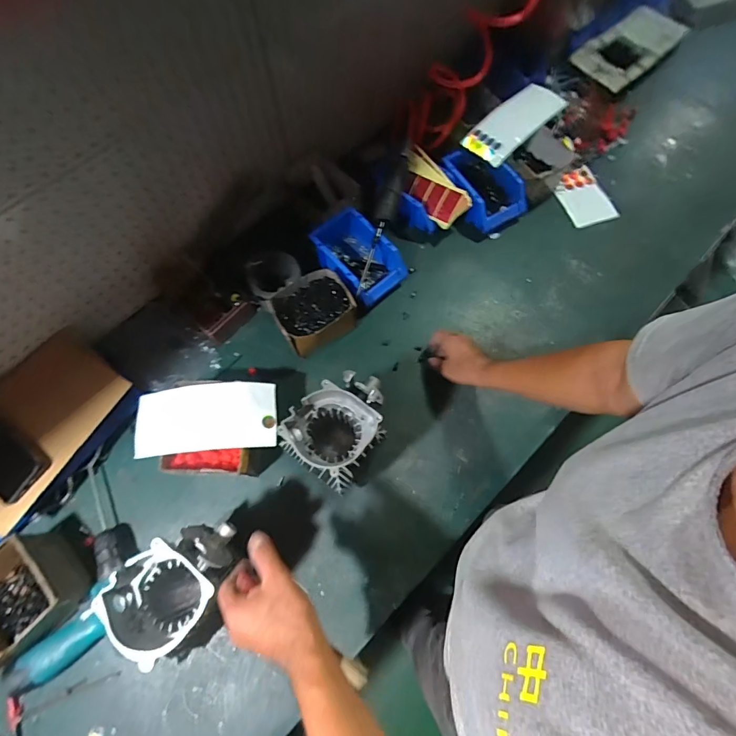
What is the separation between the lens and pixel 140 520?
70.7 centimetres

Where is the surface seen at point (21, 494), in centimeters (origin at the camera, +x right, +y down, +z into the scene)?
(-54.4, 19.9, 63.5)

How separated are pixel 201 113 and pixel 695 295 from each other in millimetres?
1879

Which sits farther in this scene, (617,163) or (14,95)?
(617,163)

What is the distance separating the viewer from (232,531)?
1.785ft

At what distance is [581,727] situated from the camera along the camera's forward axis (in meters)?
0.173

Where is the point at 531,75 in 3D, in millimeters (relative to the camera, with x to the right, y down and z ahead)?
(403, -722, 998)

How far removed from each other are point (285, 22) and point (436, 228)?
544 mm

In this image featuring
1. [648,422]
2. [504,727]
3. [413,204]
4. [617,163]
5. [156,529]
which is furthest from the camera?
[617,163]

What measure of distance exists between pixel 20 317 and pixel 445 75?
36.22 inches

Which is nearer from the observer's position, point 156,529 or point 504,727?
point 504,727

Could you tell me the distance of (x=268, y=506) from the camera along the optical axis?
698mm

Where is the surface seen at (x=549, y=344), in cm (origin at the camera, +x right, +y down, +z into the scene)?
(36.7, -4.7, 81.7)

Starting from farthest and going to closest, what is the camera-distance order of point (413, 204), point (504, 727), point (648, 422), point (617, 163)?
point (617, 163), point (413, 204), point (648, 422), point (504, 727)

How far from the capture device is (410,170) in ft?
2.920

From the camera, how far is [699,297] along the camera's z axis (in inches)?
65.04

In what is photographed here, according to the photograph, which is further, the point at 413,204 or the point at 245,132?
the point at 413,204

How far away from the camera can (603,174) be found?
0.963 m

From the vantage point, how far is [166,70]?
1.911 ft

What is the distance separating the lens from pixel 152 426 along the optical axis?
2.170 feet

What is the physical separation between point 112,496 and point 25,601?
196 millimetres

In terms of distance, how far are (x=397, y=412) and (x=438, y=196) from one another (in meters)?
0.482

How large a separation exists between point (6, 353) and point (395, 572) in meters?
0.762
